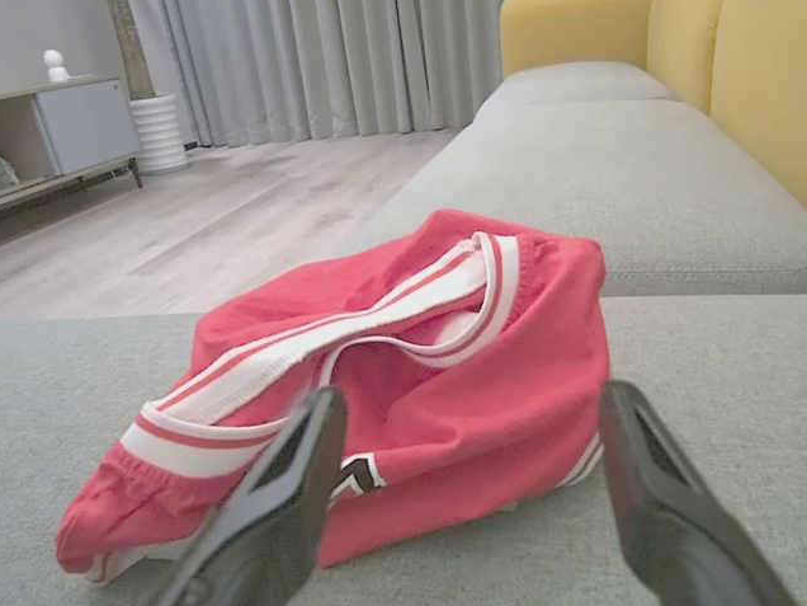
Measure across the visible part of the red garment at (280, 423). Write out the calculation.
Real size ≈ 21.0 cm
Edge pixels: (81, 490), (602, 316)
Size in pixels = sqrt((602 - 81)^2 + (490 - 316)^2) = 549 px
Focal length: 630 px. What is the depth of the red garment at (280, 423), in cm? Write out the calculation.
Depth = focal length * real size / size in pixels = 630 * 21.0 / 549 = 24.1 cm
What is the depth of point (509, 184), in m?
0.814
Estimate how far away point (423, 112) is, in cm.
361.5
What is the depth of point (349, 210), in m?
2.227
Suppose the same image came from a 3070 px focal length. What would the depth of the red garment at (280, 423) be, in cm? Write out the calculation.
Depth = focal length * real size / size in pixels = 3070 * 21.0 / 549 = 117.4 cm
